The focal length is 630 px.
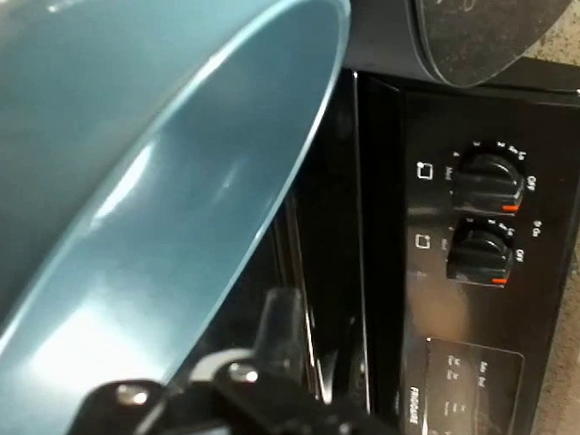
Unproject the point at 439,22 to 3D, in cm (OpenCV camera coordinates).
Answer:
(7.0, -9.1, 29.4)

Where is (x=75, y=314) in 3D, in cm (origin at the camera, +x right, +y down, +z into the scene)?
(-12.8, 5.9, 39.4)

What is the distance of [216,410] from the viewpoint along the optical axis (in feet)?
0.367

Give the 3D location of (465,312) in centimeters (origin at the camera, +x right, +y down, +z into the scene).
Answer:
(16.6, 9.1, 57.8)

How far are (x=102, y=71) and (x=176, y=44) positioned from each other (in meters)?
0.020

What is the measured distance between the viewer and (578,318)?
2.177ft

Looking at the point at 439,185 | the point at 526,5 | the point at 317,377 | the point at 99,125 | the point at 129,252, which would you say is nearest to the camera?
the point at 99,125

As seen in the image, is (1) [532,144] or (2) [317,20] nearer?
(2) [317,20]

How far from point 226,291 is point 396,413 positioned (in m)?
0.403

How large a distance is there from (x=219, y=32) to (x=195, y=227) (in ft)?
0.807

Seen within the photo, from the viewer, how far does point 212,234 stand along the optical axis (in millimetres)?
408

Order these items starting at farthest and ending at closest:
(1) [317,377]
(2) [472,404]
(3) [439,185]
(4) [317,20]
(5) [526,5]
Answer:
(1) [317,377], (2) [472,404], (3) [439,185], (5) [526,5], (4) [317,20]

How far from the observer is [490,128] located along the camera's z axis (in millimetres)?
462

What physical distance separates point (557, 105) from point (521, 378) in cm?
30.4

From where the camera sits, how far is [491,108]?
0.453m

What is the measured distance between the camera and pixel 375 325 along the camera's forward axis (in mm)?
683

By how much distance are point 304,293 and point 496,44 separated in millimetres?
411

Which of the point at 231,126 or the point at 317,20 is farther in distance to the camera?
the point at 231,126

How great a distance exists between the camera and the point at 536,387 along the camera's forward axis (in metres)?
0.611

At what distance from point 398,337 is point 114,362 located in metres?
0.345

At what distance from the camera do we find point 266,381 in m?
0.114

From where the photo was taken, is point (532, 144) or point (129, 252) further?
point (532, 144)

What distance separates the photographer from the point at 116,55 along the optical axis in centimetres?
17.2
